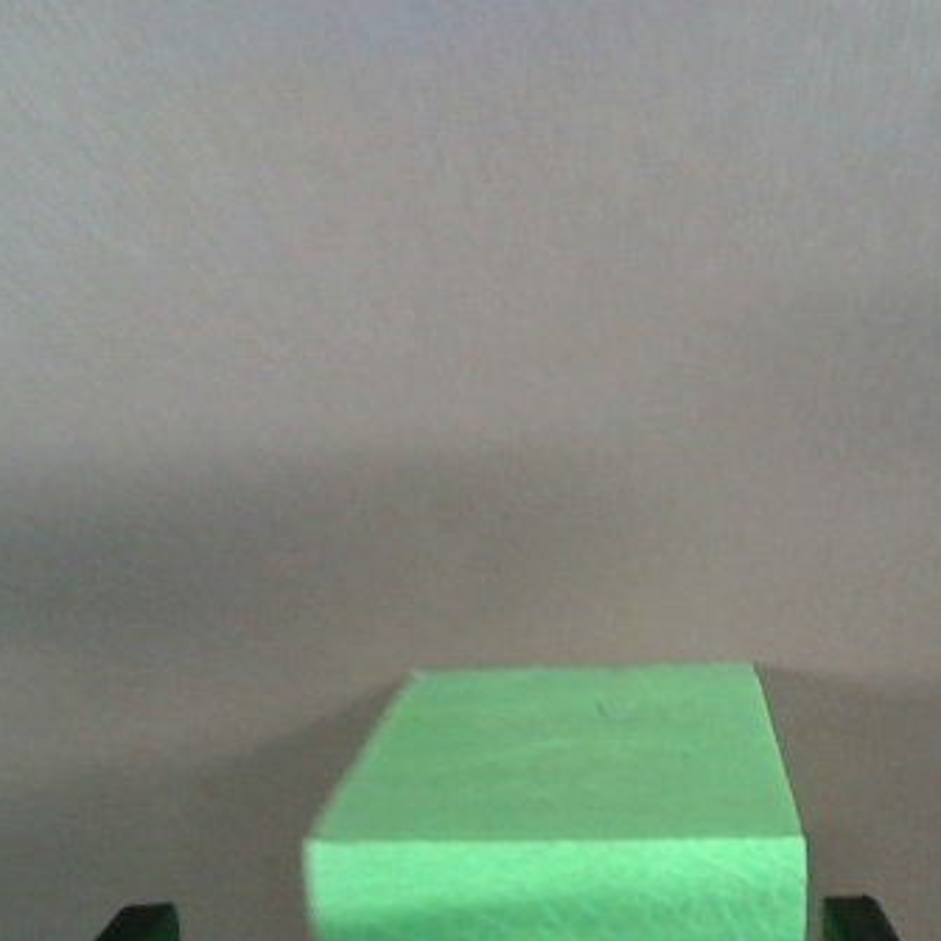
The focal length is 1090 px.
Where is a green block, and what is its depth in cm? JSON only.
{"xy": [555, 863], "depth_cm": 12.4}
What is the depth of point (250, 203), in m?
0.172
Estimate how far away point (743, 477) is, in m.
0.181
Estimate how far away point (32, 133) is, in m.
0.171
